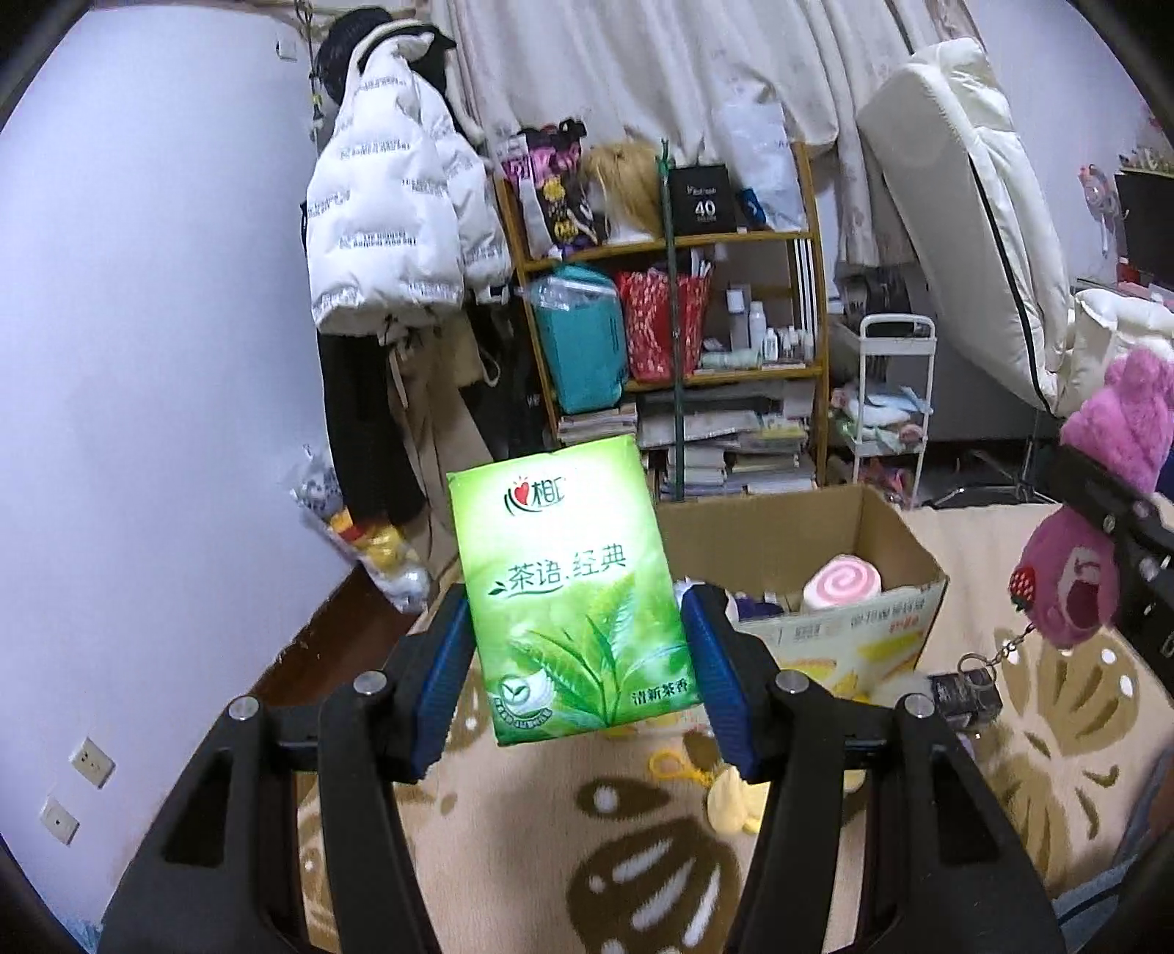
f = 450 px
the green tissue pack near column 580, row 595 width estimate: 0.049 m
distance from the open cardboard box near column 899, row 630 to the green tissue pack near column 580, row 595: 0.246 m
